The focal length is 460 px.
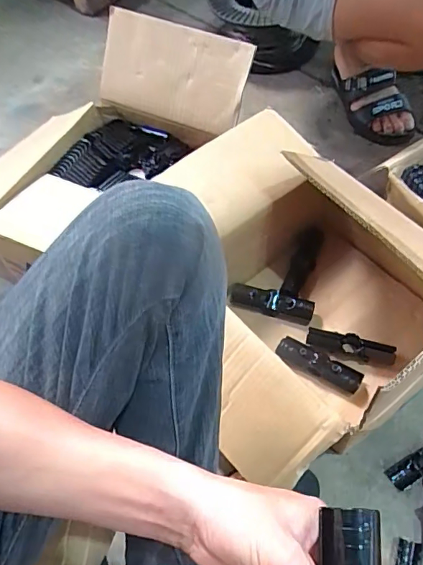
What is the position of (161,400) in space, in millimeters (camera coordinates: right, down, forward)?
(-42, 102, 396)

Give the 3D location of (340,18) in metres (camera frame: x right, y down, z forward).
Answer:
(0.195, -0.383, 0.726)

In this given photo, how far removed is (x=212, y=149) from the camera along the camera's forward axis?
0.737 m

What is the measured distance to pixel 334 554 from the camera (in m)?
0.261

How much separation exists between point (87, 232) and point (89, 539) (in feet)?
1.125

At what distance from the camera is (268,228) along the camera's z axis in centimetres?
73.4

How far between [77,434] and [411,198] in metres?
0.561

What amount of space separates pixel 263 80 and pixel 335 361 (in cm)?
71.7

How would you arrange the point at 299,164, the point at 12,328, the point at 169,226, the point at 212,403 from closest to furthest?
1. the point at 169,226
2. the point at 12,328
3. the point at 212,403
4. the point at 299,164

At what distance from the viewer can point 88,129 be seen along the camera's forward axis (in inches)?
35.87

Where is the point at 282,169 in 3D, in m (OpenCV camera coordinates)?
(0.107, -0.160, 0.696)

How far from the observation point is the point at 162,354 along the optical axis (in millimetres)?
375

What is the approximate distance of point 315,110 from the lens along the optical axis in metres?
1.018

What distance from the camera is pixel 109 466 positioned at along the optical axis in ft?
0.995

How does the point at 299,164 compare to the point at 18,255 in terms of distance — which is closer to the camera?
the point at 299,164

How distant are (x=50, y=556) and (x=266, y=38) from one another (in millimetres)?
1031

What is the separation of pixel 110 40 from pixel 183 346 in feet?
2.328

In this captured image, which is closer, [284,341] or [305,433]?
[305,433]

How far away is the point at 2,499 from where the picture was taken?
316 millimetres

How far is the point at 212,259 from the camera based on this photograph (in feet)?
1.265

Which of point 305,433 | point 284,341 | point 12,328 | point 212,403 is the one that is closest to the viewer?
point 12,328

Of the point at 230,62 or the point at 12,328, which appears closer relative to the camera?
the point at 12,328

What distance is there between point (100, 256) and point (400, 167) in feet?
1.726
